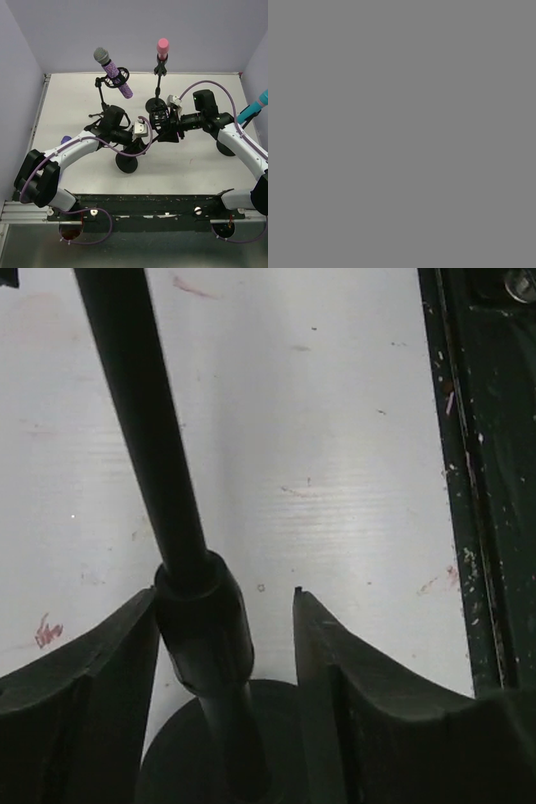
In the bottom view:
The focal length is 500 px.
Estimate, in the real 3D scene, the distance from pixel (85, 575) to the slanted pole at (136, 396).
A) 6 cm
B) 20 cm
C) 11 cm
B
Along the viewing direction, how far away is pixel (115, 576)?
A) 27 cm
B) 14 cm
A
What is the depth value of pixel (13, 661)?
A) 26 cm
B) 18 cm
A
